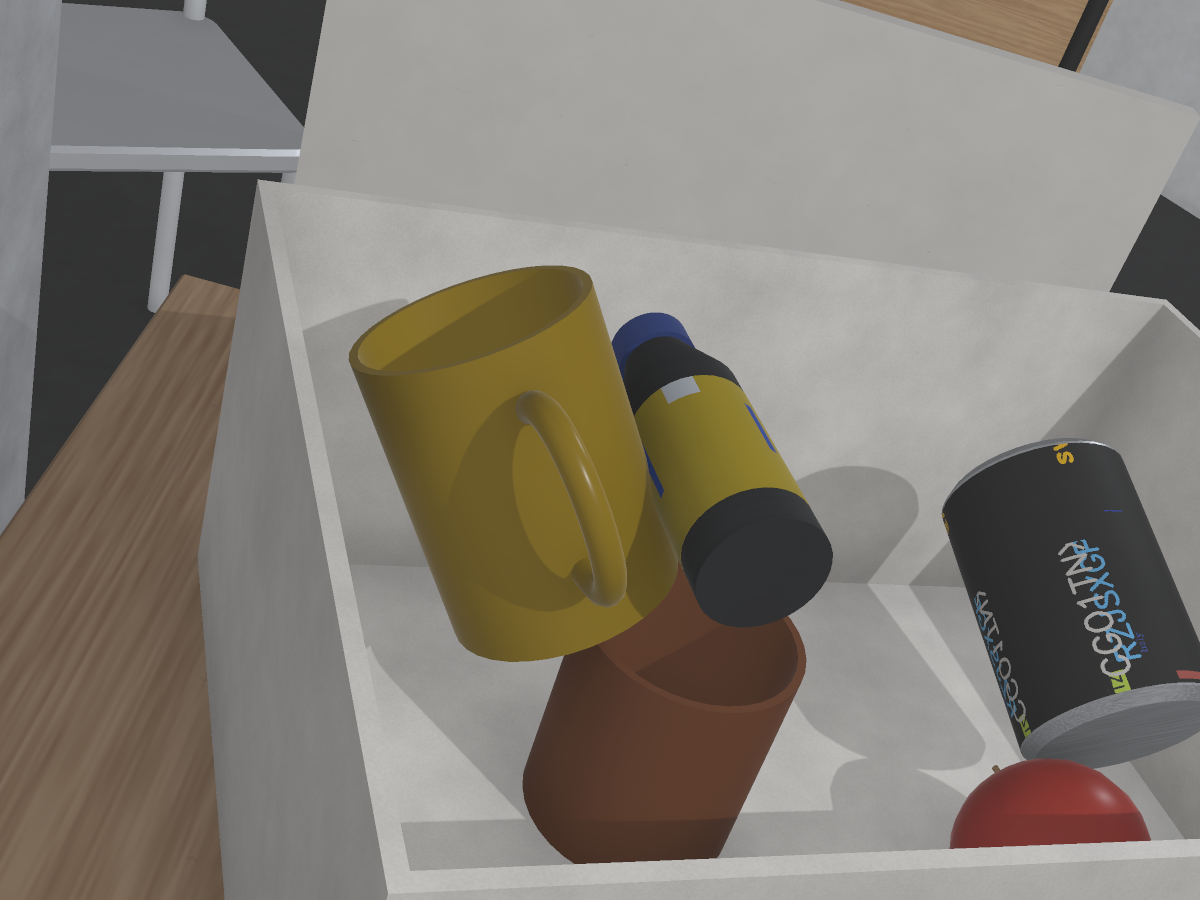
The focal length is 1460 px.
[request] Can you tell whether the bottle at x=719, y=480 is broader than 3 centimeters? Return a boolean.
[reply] true
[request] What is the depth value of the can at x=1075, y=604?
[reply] Roughly 52.8 centimeters.
